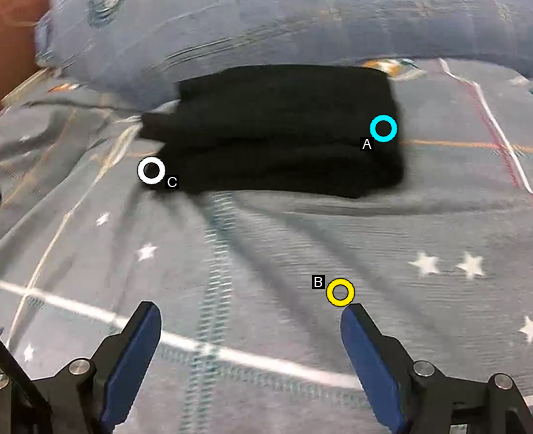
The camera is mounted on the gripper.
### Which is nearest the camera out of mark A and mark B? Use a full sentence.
Comparing how far mark A and mark B are from the camera, the nearer is mark B.

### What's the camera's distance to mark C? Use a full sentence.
Relative to the camera, mark C sits at a depth of 27.2 centimeters.

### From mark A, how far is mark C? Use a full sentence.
Mark A and mark C sit about 20.8 centimeters from each other.

